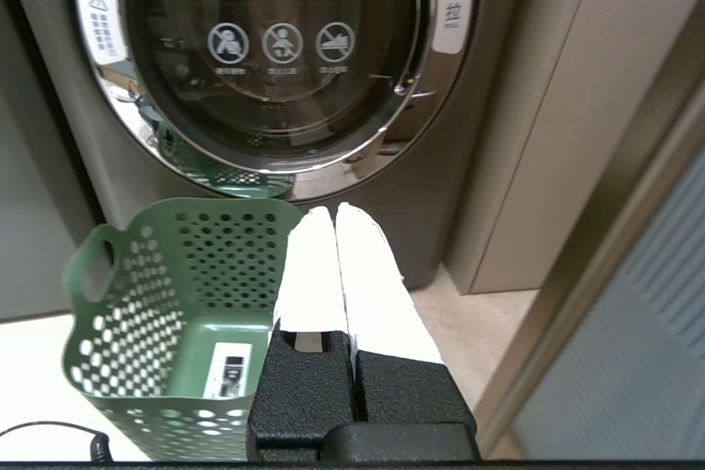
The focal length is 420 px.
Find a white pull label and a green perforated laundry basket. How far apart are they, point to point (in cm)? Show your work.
White pull label: at (452, 40), depth ≈ 59.1 cm
Green perforated laundry basket: at (168, 340), depth ≈ 79.5 cm
Difference in the image plane ≈ 66.1 cm
Depth difference = 79.5 − 59.1 = 20.4 cm
Distance = √(difference in the image plane² + depth difference²) = √(66.1² + 20.4²) = 69.2 cm
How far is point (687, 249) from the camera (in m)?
0.299
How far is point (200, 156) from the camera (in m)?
0.668
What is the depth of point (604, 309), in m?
0.371
